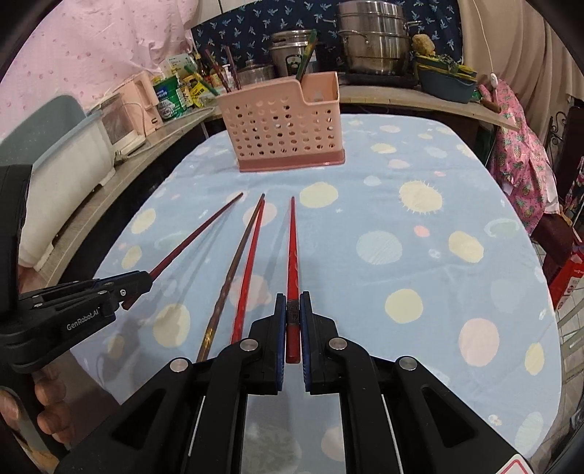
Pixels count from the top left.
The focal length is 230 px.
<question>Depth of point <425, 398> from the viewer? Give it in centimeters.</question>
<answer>around 4.7cm</answer>
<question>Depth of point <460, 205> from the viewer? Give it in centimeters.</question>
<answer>around 23.7cm</answer>
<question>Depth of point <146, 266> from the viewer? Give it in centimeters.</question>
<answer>around 27.3cm</answer>
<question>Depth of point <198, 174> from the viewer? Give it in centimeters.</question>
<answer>around 42.0cm</answer>
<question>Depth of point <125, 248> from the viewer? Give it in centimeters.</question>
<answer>around 31.2cm</answer>
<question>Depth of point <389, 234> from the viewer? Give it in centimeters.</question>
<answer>around 23.3cm</answer>
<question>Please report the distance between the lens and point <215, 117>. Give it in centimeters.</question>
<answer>around 65.2cm</answer>
